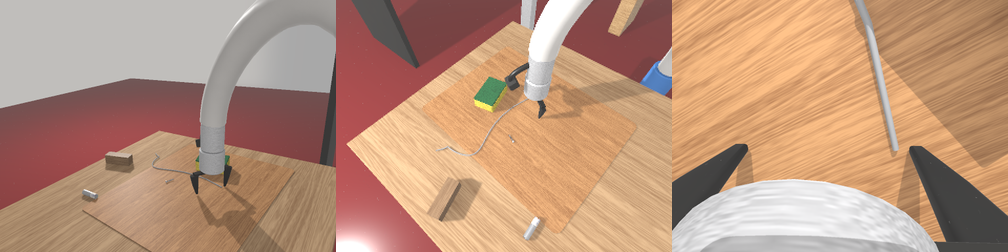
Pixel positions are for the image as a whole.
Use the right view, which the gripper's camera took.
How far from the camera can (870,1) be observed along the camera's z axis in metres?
0.093

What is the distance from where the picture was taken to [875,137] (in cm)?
11.8

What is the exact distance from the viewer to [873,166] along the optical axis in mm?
126

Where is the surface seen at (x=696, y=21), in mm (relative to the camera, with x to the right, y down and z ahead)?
(-61, -45, 99)

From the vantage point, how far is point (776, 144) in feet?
0.404

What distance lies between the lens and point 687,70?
10.8cm

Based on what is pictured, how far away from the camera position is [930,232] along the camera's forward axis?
144 mm

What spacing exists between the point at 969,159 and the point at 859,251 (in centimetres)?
10.9

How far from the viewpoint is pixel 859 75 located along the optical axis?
0.347ft

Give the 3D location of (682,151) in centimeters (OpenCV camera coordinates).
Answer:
(-8.6, 1.4, 12.8)

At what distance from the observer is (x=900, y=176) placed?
0.418 ft

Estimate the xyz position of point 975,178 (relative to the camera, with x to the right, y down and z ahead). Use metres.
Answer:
(0.073, 0.029, 0.126)

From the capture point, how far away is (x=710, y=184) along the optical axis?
8.9 cm
